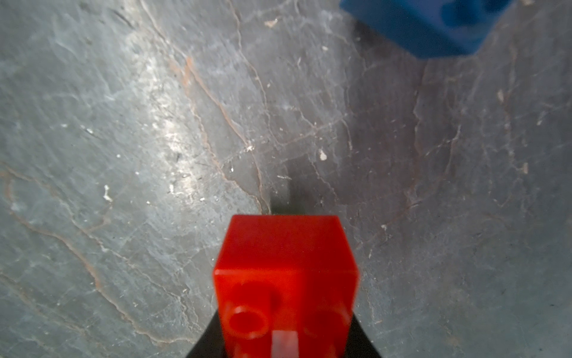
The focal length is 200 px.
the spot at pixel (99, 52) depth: 2.8 inches.
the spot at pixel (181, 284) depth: 4.7 inches.
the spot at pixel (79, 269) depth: 4.3 inches.
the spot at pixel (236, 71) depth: 3.1 inches.
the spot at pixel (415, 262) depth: 5.1 inches.
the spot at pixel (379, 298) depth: 5.5 inches.
